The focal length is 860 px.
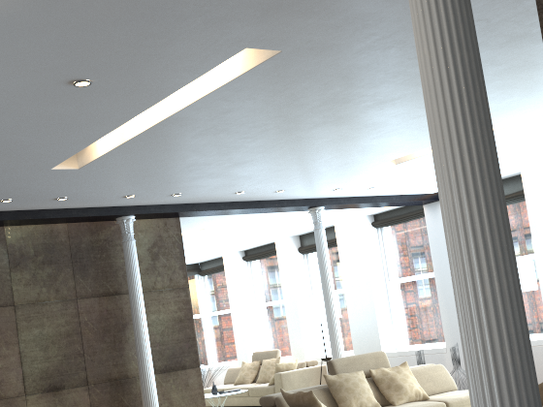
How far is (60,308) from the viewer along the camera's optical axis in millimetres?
9655

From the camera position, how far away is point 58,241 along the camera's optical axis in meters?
9.81

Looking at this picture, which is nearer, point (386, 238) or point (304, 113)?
point (304, 113)

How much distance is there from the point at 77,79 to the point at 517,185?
8.66 meters

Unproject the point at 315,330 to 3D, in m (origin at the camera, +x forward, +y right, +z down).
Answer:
(16.13, 0.83, 2.40)

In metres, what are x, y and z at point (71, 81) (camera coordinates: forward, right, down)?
(5.17, -1.20, -0.73)

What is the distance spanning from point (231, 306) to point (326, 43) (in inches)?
510

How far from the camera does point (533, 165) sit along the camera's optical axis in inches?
469

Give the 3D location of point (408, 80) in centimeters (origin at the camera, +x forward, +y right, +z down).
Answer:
(640, 99, -88)

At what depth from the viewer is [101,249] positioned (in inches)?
398

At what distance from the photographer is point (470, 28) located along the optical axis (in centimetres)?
232

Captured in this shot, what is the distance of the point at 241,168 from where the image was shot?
8738mm

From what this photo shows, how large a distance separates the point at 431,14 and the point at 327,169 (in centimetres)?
724

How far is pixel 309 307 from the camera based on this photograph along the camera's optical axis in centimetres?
1384

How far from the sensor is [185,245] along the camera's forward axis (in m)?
15.1

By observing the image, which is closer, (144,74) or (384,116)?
(144,74)

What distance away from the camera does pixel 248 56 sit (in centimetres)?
552

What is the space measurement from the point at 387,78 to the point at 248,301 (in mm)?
11814

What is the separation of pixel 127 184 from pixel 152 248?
201cm

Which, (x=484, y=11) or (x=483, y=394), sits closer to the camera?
(x=483, y=394)

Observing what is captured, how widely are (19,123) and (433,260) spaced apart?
8689mm

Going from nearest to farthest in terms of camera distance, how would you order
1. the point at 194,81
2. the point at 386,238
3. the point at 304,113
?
the point at 194,81 → the point at 304,113 → the point at 386,238

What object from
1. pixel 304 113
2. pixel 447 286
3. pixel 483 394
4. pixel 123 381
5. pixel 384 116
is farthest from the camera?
pixel 447 286
